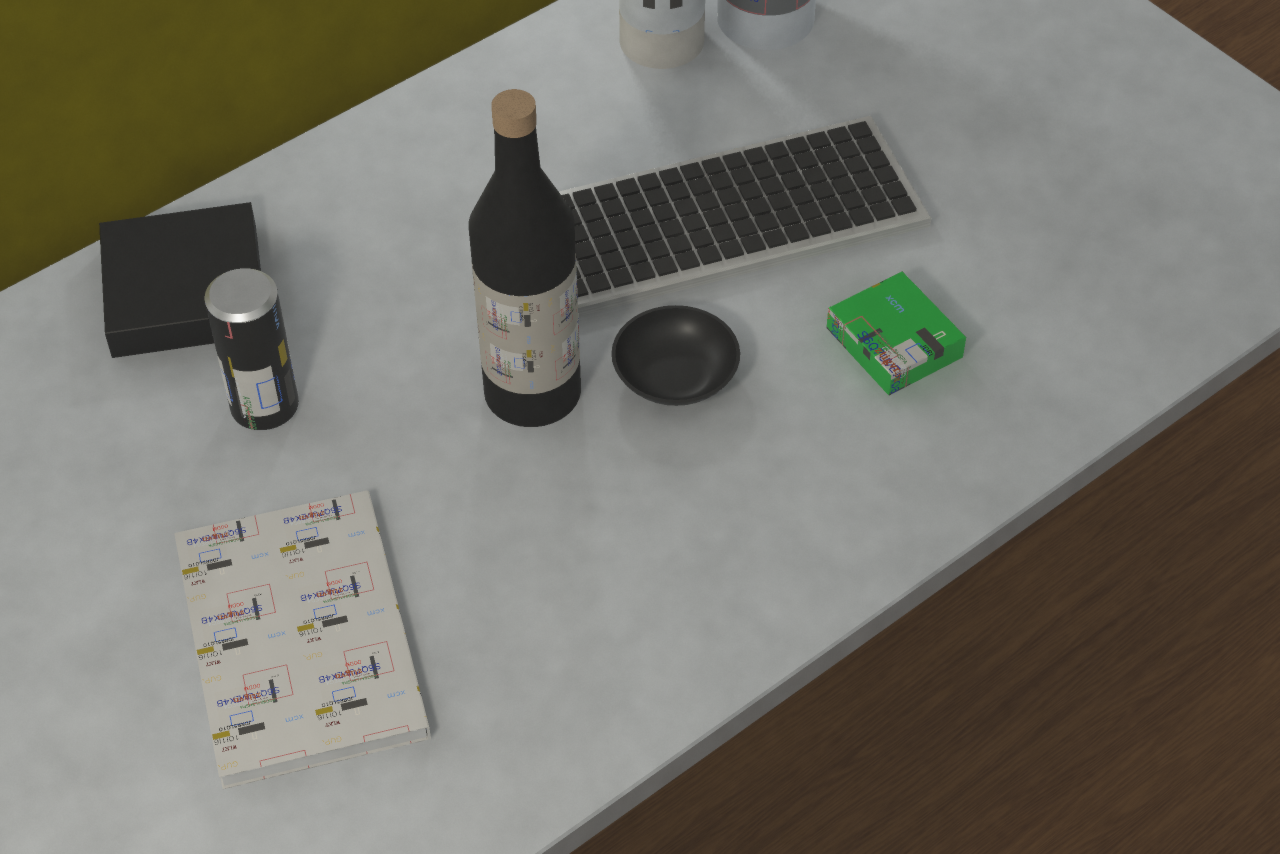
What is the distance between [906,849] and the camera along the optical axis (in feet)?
7.742

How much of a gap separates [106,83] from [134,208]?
165mm

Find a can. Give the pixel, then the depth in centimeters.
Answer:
(252, 348), 163.3 centimeters

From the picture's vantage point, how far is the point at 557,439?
1.706m

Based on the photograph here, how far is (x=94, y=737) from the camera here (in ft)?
5.059

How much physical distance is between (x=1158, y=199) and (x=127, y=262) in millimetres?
852

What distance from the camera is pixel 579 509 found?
1.664 meters

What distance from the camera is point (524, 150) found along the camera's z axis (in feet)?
4.981

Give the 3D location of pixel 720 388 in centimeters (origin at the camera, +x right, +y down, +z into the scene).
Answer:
(6.2, -3.0, 170.4)

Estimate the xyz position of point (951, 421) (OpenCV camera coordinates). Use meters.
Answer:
(0.240, -0.004, 1.715)

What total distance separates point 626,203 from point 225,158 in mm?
598

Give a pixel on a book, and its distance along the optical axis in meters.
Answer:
(299, 639), 1.572 meters

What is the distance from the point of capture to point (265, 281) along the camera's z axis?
64.12 inches

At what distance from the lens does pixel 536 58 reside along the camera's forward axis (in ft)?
6.489

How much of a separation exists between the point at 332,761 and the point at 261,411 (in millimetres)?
301

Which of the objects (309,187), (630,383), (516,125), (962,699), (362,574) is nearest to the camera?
(516,125)

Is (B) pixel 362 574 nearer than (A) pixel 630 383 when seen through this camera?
Yes

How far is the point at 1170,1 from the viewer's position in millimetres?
3214
